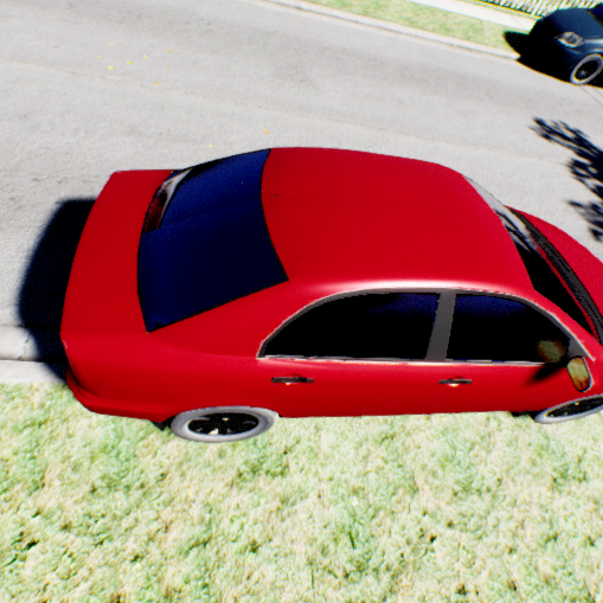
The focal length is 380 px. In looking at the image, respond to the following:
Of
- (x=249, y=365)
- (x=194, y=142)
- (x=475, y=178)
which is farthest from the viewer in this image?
(x=475, y=178)

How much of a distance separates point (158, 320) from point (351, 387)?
1.21m

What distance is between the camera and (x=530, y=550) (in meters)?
2.97

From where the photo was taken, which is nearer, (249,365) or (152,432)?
(249,365)

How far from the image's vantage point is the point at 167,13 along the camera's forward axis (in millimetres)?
6848

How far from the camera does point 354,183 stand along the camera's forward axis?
249 centimetres

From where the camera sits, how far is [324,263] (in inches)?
80.5

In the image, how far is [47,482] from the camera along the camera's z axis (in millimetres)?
2566

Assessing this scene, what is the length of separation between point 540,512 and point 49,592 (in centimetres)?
351

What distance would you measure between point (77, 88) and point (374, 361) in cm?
555

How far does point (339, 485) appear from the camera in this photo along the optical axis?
294 cm

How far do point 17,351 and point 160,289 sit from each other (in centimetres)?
184

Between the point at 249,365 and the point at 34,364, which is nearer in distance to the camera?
the point at 249,365

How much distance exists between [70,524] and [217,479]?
3.05 feet

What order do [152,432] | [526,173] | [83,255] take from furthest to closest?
[526,173]
[152,432]
[83,255]

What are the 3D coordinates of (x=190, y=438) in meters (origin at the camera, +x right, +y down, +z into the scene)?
(-0.80, 0.98, 2.76)

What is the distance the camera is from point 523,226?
11.0 ft

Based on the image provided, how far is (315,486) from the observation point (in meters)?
2.90

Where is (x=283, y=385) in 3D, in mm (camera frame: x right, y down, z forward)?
(-106, 490, 2260)

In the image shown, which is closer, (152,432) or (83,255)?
(83,255)

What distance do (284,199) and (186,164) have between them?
9.71 feet

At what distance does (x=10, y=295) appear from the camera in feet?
10.9

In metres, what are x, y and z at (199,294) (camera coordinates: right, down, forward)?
(-0.56, -0.04, 2.06)
